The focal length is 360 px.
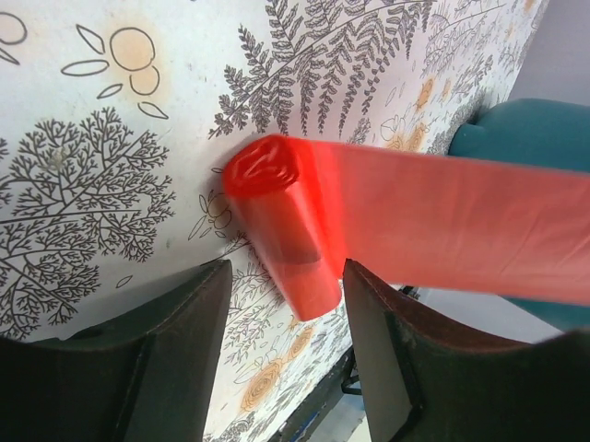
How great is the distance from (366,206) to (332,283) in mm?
43

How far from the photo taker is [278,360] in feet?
0.821

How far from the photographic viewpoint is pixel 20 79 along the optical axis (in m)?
0.070

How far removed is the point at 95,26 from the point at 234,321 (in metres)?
0.138

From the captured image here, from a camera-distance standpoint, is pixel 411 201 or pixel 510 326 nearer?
pixel 411 201

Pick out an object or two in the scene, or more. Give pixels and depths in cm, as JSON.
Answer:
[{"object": "tight roll", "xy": [281, 235], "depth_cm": 13.7}]

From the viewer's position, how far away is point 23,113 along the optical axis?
0.073 meters

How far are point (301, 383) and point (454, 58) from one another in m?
0.289

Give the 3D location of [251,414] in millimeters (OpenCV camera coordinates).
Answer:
(-26, 136, 257)

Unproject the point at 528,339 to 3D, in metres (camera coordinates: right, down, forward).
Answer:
(0.448, 0.214, 0.664)

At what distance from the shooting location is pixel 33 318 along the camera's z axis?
9.4cm

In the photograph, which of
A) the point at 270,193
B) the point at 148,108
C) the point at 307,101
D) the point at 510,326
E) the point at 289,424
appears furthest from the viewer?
the point at 510,326

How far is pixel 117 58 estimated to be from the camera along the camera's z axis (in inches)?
3.23

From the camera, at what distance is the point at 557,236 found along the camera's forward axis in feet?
0.564

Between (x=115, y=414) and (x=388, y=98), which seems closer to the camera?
(x=115, y=414)

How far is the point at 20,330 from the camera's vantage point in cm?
9.3

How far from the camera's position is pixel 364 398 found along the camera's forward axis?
0.116 metres

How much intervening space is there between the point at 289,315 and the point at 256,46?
16.4 cm
